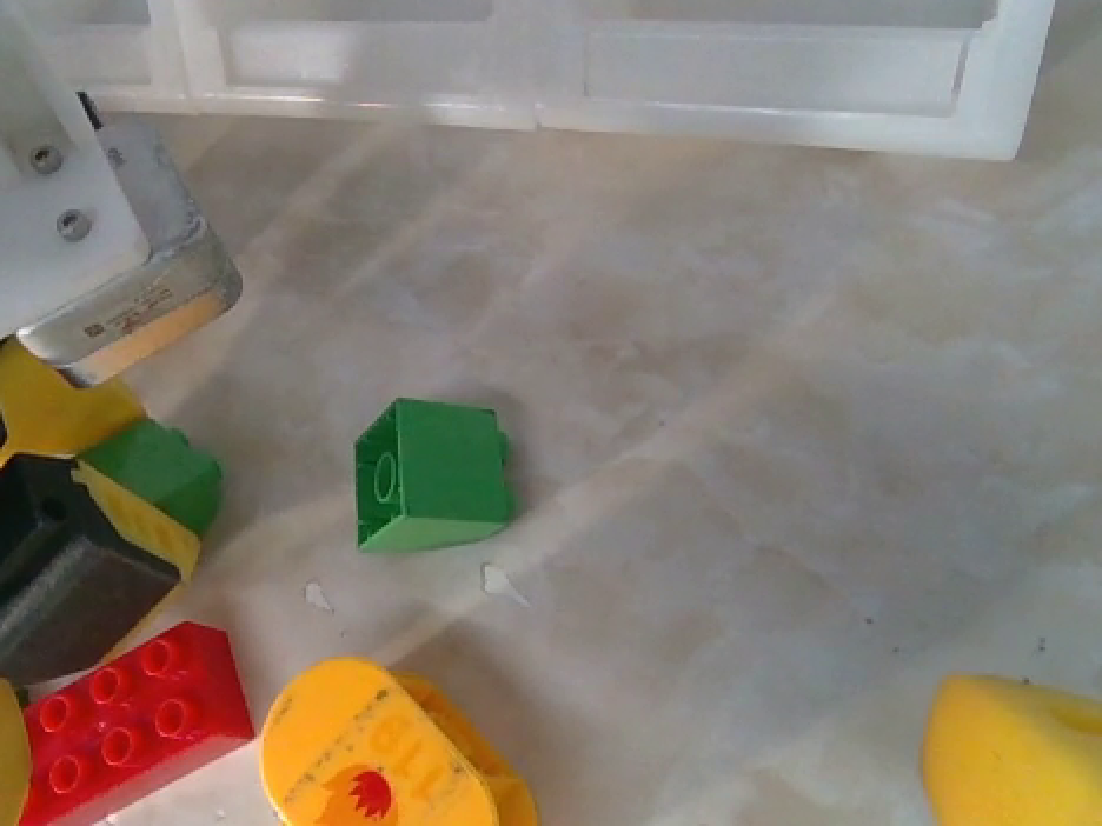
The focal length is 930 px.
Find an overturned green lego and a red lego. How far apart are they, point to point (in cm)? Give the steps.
Overturned green lego: pixel (434, 474), depth ≈ 22.9 cm
Red lego: pixel (130, 716), depth ≈ 23.6 cm
Difference in the image plane ≈ 10.1 cm
Depth difference = 23.6 - 22.9 = 0.7 cm
Straight-line distance = sqrt(difference in the image plane^2 + depth difference^2) = sqrt(10.1^2 + 0.7^2) = 10.1 cm
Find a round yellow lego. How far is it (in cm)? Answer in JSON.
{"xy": [392, 791], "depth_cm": 19.6}
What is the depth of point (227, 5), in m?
0.296
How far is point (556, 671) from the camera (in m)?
0.226
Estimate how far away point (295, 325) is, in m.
0.294
